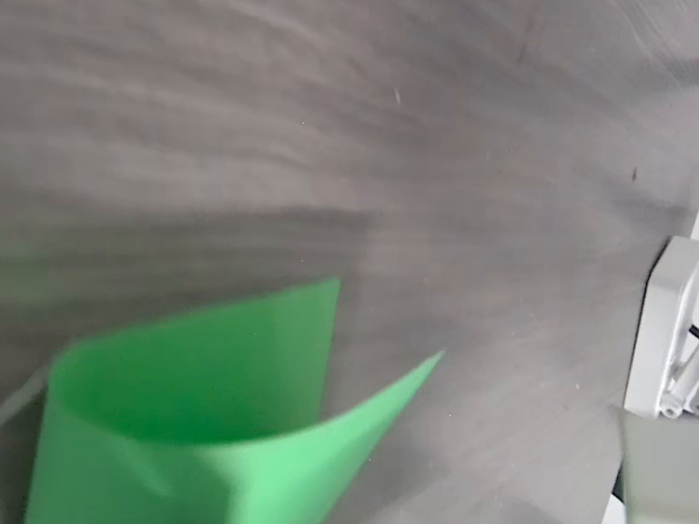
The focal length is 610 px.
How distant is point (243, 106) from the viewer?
11.6 centimetres

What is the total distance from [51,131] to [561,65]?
0.707 feet

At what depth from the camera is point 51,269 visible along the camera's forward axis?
8.9 centimetres

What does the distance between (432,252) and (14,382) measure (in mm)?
140

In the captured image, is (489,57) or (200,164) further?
(489,57)

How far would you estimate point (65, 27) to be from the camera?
0.265ft

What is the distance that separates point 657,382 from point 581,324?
0.219m

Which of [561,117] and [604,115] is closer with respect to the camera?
[561,117]

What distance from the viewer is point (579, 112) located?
11.30 inches

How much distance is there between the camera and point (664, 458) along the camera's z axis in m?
0.120

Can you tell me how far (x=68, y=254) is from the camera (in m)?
0.091

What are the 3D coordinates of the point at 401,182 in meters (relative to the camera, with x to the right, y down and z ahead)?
(0.012, -0.021, 0.175)

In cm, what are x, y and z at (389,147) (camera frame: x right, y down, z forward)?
(0.9, -2.8, 16.5)

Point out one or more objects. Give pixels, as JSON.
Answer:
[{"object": "paper", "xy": [172, 390]}]

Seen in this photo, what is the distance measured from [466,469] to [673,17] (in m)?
0.257

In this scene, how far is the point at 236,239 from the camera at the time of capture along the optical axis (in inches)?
4.89

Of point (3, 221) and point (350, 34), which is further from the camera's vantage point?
point (350, 34)

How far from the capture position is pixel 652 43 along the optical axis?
0.354 m
